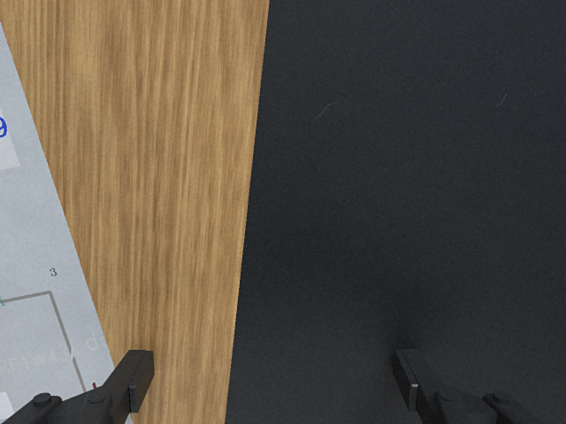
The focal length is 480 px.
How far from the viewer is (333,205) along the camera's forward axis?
0.153 metres

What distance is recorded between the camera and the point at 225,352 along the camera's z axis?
0.541 feet

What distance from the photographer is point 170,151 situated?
0.148 meters

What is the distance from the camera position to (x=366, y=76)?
0.472 ft

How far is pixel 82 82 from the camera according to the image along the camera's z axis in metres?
0.142

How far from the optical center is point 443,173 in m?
0.151

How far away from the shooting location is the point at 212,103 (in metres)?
0.144

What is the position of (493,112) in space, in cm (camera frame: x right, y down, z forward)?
(6.4, -3.0, 14.7)

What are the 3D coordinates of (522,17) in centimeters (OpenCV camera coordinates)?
(6.9, -5.7, 14.0)

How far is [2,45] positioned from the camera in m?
0.139

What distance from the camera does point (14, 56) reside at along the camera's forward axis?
0.460 ft
